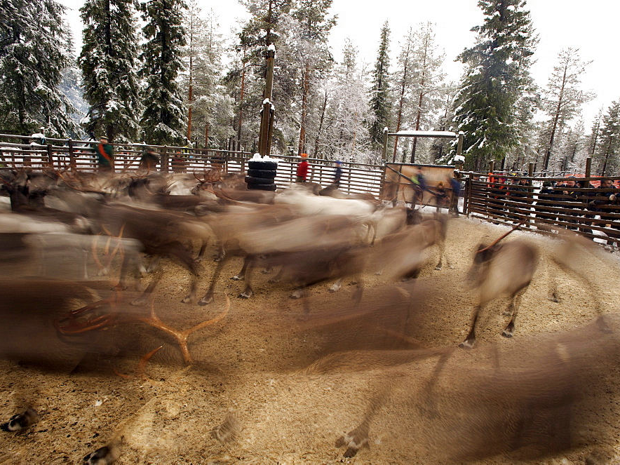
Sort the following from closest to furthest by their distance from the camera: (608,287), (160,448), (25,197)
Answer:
1. (160,448)
2. (25,197)
3. (608,287)

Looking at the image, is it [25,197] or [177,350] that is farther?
[25,197]

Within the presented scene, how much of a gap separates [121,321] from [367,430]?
1759mm

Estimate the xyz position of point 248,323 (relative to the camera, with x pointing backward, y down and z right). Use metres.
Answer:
(-2.94, 0.83, -0.56)

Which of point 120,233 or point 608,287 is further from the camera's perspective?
point 608,287

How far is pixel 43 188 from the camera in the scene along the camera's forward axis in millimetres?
3617

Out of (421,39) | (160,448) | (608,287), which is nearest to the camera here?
(160,448)

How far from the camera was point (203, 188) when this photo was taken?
4151mm

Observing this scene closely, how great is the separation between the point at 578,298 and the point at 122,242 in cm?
544

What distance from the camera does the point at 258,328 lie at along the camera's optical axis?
2867 millimetres

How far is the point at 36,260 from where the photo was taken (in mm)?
2106

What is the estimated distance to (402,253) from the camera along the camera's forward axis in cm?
317

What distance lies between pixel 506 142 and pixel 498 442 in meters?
28.0

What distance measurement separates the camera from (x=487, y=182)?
38.0ft

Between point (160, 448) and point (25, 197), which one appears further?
point (25, 197)

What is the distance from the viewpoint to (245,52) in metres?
29.7

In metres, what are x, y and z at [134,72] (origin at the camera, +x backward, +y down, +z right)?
(-20.98, -10.32, -11.32)

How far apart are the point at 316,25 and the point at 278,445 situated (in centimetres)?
3051

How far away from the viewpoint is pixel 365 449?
5.78 feet

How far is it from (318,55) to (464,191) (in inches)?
746

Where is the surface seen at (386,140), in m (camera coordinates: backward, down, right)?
(-13.95, -3.99, 3.31)

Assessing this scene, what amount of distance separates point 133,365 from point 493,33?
1200 inches

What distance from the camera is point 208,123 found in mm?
32948
